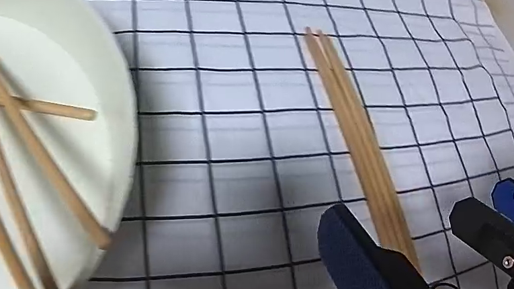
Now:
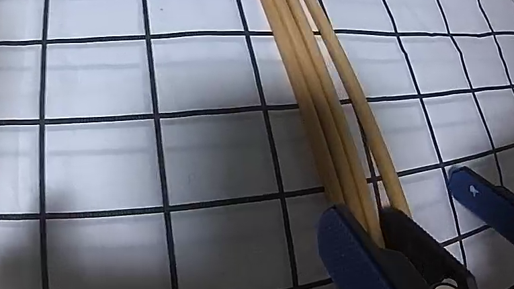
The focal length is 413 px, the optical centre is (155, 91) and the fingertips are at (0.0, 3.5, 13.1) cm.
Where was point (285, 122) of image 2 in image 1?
[341, 160]
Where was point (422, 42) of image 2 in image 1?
[421, 110]
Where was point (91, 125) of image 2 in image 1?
[236, 164]
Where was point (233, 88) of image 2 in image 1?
[311, 142]
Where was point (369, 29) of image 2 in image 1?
[387, 104]
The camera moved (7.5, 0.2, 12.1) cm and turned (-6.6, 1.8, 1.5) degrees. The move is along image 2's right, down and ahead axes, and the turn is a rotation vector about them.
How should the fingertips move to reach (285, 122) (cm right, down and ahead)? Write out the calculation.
Match in image 1: (341, 160)
Lens distortion: too large to triangulate
Depth ≈ 17.2 cm
Right of the camera ≈ 5.6 cm
Down from the camera ≈ 1.3 cm
From the fingertips = (right, down, depth) − fingertips = (5.6, 1.3, 17.2) − (0.0, 3.5, 13.1) = (5.6, -2.2, 4.1) cm
Between the fingers? no
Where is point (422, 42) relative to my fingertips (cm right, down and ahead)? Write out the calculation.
Match in image 1: (421, 110)
Lens distortion: too large to triangulate
Depth ≈ 20.1 cm
Right of the camera ≈ 15.5 cm
Down from the camera ≈ -2.9 cm
From the fingertips = (right, down, depth) − fingertips = (15.5, -2.9, 20.1) − (0.0, 3.5, 13.1) = (15.5, -6.4, 7.0) cm
Between the fingers? no
